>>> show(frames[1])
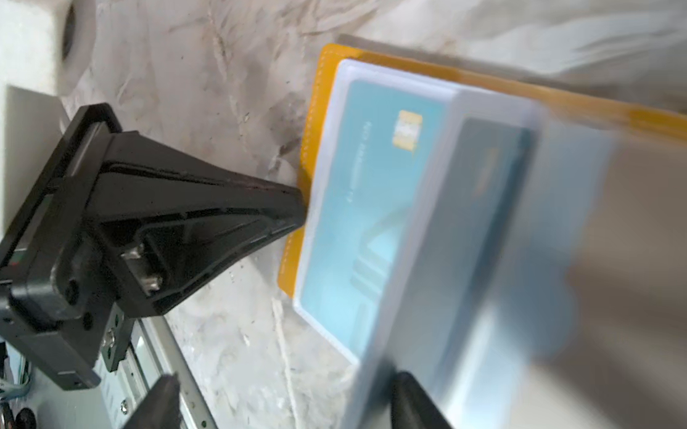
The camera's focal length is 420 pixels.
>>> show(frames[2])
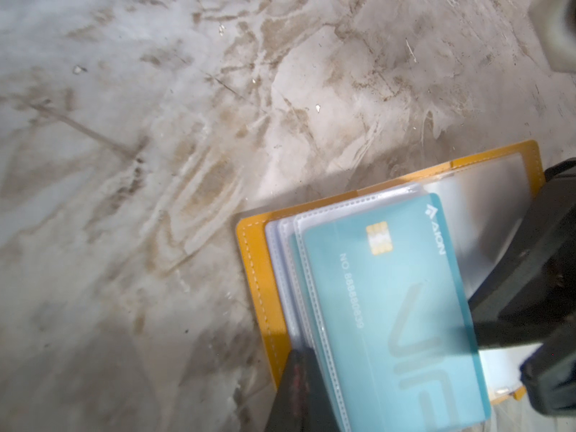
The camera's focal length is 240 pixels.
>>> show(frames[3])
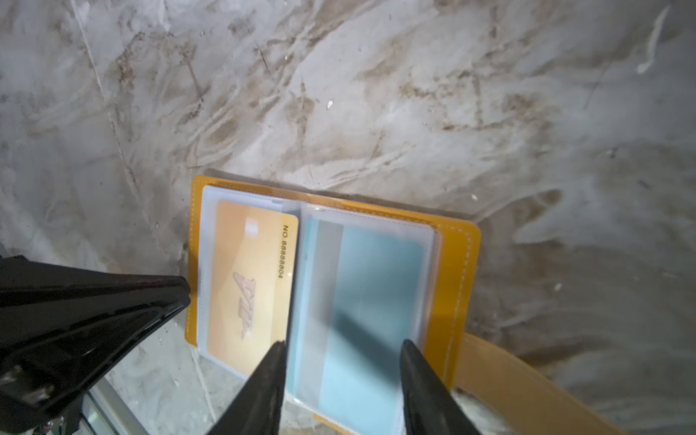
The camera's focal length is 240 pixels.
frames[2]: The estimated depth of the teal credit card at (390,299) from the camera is 9 cm.
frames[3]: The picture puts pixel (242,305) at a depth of 13 cm.
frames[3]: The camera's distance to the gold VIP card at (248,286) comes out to 13 cm.
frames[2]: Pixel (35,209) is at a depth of 8 cm.
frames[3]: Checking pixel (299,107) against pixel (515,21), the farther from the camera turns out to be pixel (299,107).
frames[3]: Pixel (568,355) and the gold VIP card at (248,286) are 14 cm apart.
